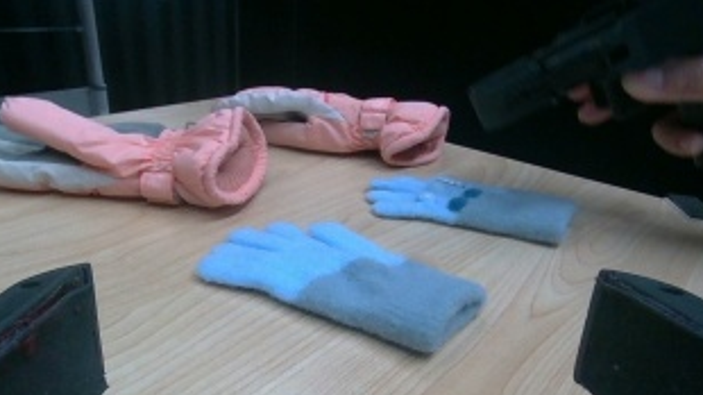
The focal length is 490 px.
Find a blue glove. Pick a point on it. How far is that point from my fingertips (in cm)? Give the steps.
Where the fingertips would meet: pixel (334, 301), depth ≈ 11.4 cm
Blue glove: pixel (527, 216), depth ≈ 30.7 cm
Ahead = object depth − fingertip depth = 30.7 − 11.4 = 19.3 cm
Right of the fingertips ≈ 13.7 cm
Down from the fingertips ≈ -4.0 cm
Total distance = √(ahead² + right² + down²) = √(19.3² + 13.7² + (-4.0)²) = 24.0 cm
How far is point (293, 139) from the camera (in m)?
0.436
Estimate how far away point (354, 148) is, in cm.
42.5
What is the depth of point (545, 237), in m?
0.299
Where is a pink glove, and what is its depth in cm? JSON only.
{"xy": [198, 166], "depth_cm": 29.2}
